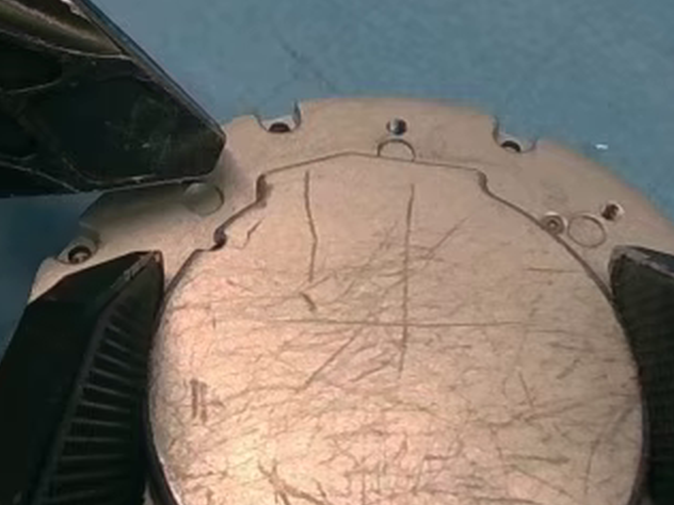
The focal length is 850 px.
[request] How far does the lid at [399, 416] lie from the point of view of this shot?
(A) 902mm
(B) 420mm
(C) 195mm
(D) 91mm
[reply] D
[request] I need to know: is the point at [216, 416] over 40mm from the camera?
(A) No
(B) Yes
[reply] B
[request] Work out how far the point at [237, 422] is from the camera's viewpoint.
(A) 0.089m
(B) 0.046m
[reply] A
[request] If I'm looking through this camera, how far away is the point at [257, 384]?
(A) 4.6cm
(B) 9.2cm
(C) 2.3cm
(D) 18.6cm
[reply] B
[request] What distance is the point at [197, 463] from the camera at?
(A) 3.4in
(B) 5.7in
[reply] A
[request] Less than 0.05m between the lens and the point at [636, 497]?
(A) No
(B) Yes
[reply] A
